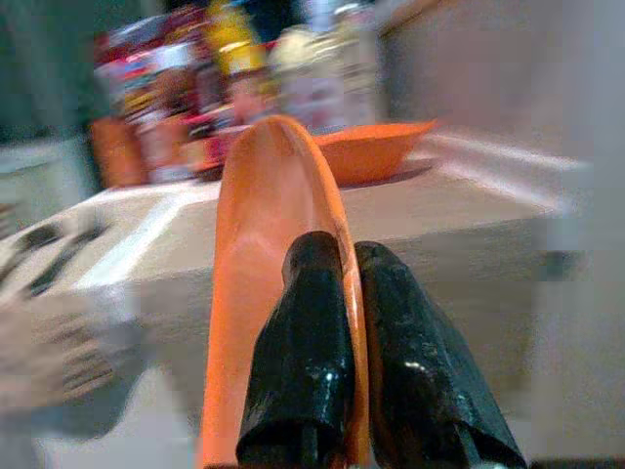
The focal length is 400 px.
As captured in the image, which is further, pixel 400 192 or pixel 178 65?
pixel 178 65

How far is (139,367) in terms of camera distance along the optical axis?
0.358 m

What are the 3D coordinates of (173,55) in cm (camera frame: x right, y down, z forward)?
(-23.9, -29.1, 66.0)

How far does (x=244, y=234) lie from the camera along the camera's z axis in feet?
0.622

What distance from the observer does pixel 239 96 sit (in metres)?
0.613

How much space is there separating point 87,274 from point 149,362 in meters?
0.098

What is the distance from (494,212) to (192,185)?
0.492m

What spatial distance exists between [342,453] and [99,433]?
42.9 cm

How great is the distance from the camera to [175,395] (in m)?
0.378

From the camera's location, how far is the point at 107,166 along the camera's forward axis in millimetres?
763

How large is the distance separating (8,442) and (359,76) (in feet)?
2.042

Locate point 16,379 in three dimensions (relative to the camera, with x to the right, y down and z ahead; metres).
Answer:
(-0.251, 0.127, 0.328)

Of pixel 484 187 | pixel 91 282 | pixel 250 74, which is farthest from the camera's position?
pixel 250 74

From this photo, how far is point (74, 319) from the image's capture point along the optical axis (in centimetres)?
31.5

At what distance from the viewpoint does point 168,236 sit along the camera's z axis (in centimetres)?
39.6

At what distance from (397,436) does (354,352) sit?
0.044 ft

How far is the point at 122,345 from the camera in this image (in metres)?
0.335

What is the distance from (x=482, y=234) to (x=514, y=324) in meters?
0.110

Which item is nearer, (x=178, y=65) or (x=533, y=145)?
(x=533, y=145)

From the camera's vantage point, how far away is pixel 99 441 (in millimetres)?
390

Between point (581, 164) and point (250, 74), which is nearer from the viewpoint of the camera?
point (581, 164)

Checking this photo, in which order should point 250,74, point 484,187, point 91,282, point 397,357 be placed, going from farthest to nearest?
point 250,74 > point 484,187 > point 91,282 > point 397,357

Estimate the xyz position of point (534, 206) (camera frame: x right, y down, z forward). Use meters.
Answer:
(0.187, -0.018, 0.335)
